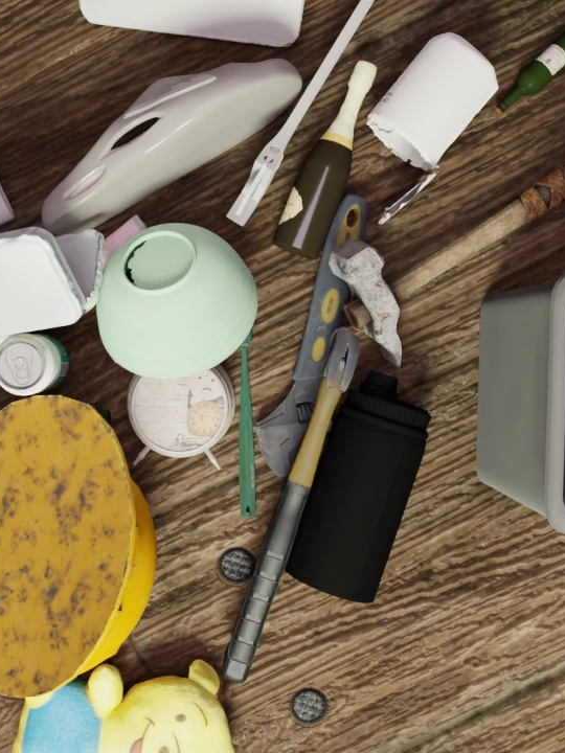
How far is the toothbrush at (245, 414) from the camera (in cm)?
91.4
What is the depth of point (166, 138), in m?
0.83
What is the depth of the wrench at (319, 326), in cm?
90.4
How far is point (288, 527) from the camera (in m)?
0.85
